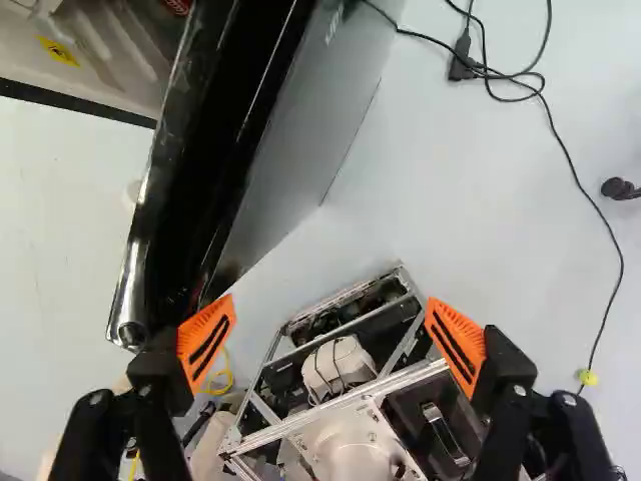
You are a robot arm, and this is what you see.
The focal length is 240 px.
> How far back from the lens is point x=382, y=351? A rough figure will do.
0.62 m.
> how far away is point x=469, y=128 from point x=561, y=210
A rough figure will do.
0.46 m.
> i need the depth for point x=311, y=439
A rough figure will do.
0.46 m.
